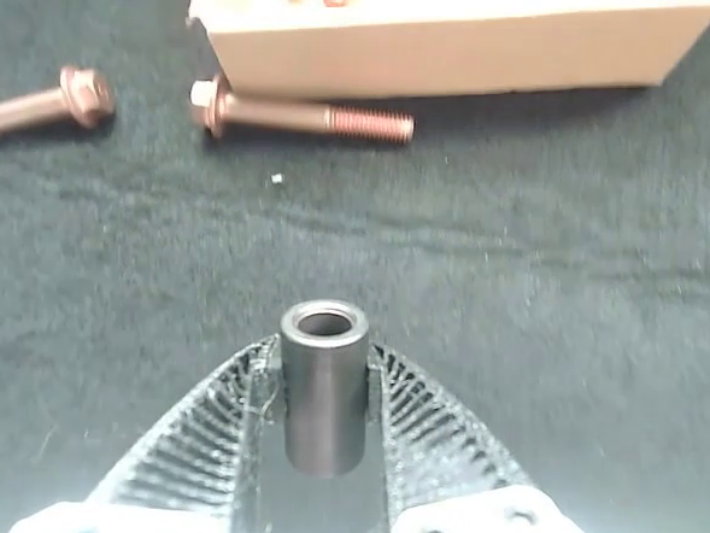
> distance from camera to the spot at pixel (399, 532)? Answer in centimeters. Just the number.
7.6
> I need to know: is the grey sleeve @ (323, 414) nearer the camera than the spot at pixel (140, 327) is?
yes
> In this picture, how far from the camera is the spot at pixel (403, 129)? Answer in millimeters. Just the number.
195
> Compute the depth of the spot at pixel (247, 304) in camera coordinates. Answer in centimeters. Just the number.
19.0
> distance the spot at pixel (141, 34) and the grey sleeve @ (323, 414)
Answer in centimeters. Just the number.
17.5
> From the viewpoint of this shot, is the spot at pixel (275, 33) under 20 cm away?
yes
